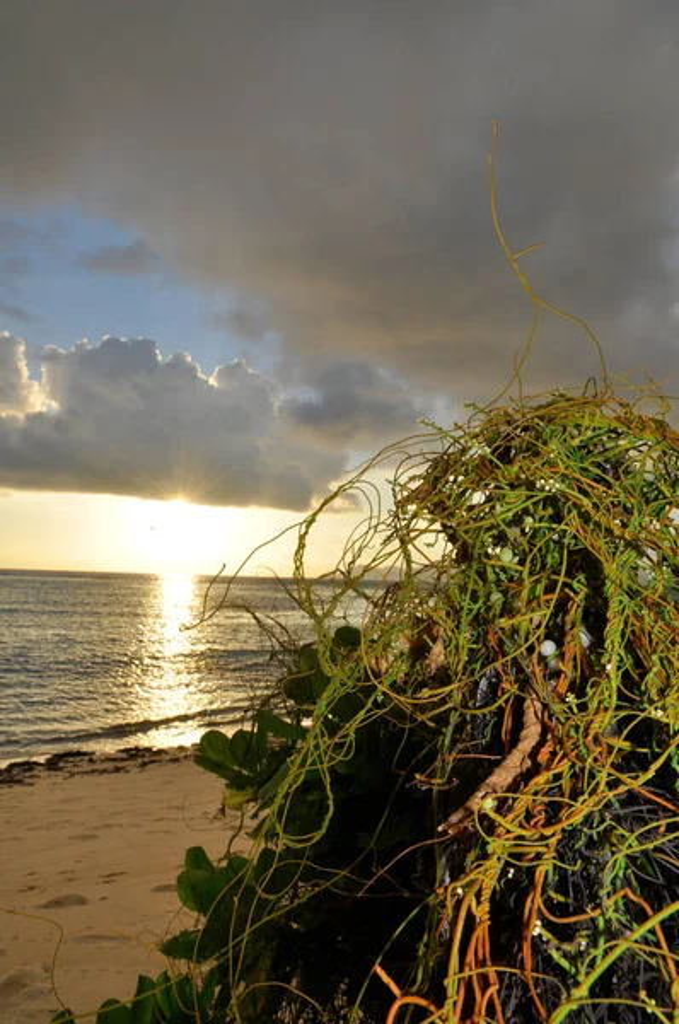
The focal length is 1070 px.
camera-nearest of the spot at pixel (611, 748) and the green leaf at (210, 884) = the spot at pixel (611, 748)
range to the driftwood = 1.1 metres
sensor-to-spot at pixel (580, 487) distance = 1.3 metres
